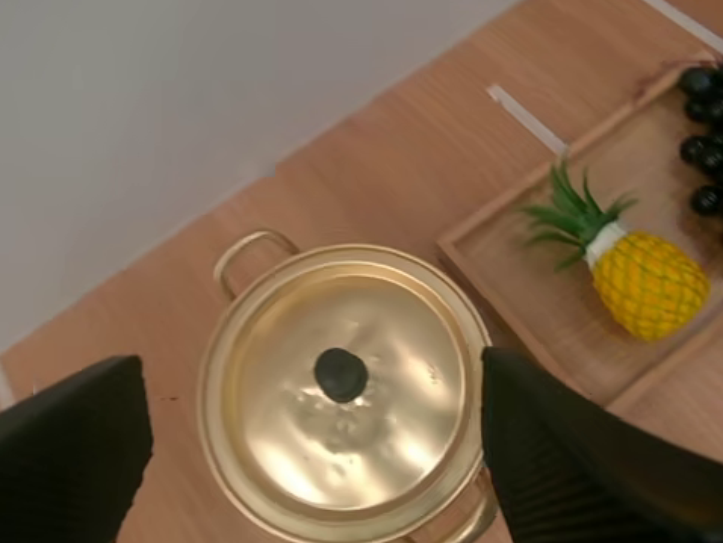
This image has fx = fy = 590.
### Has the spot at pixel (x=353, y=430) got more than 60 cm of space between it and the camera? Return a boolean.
false

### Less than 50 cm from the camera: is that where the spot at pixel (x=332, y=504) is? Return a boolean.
true

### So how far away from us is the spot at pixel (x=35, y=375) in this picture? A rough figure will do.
about 44 cm

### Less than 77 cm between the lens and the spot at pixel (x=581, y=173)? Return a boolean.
true

